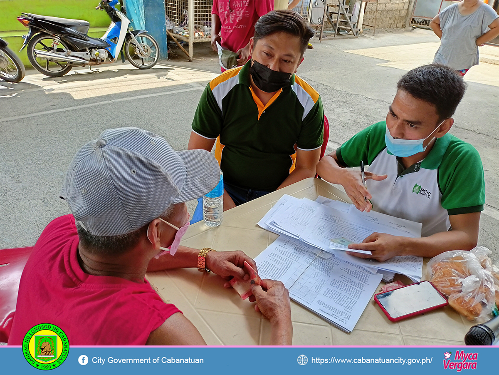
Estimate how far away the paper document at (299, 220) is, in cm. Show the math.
Edge pixels: (305, 198), (285, 230)
Actual size: about 15.6 cm
Size in the image = sqrt((305 - 285)^2 + (230 - 198)^2) = 38 px
Focal length: about 360 px
Depth = focal length * actual size / size in the image = 360 * 15.6 / 38 = 147.8 cm
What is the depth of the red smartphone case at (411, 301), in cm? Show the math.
Edge pixels: (381, 308), (438, 291)
Actual size: about 18.0 cm
Size in the image = sqrt((438 - 381)^2 + (308 - 291)^2) = 59 px
Depth = focal length * actual size / size in the image = 360 * 18.0 / 59 = 109.8 cm
